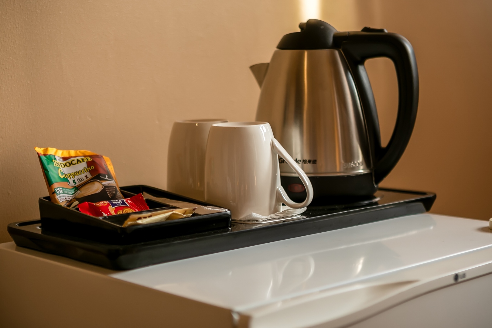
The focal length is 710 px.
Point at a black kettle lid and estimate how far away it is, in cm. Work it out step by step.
Location: (309, 37)
Endpoints: (277, 45), (337, 31)
Span in the image = √((337 - 277)² + (45 - 31)²) = 62 px
Real span ≈ 7.7 cm
Depth = focal length · real span / span in the image = 710 · 7.7 / 62 = 88.2 cm
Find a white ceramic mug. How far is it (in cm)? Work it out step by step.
Location: (248, 170)
Endpoints: (210, 128), (292, 207)
Span in the image = √((292 - 210)² + (207 - 128)²) = 114 px
Real span ≈ 12.6 cm
Depth = focal length · real span / span in the image = 710 · 12.6 / 114 = 78.5 cm
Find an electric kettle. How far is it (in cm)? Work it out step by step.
Location: (335, 107)
Endpoints: (329, 25), (341, 196)
Span in the image = √((341 - 329)² + (196 - 25)²) = 171 px
Real span ≈ 20.9 cm
Depth = focal length · real span / span in the image = 710 · 20.9 / 171 = 86.8 cm
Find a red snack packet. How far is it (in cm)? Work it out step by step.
Location: (114, 206)
Endpoints: (79, 209), (146, 203)
Span in the image = √((146 - 79)² + (209 - 203)²) = 67 px
Real span ≈ 7.3 cm
Depth = focal length · real span / span in the image = 710 · 7.3 / 67 = 77.4 cm
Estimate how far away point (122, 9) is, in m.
0.961
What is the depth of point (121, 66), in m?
0.967
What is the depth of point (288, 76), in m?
0.881
